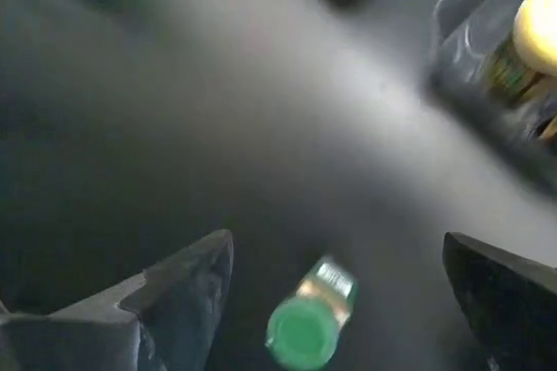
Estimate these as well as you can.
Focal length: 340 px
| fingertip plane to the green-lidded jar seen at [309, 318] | 6.8 cm |
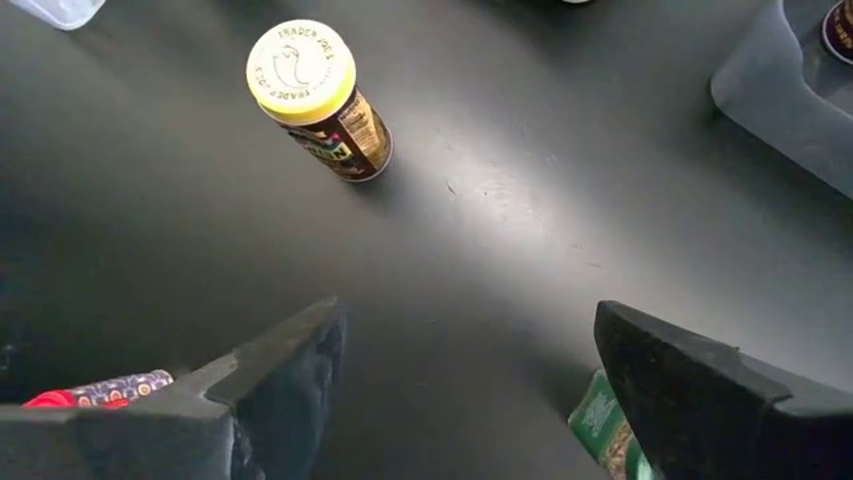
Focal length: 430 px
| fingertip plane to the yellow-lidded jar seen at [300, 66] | 12.4 cm |
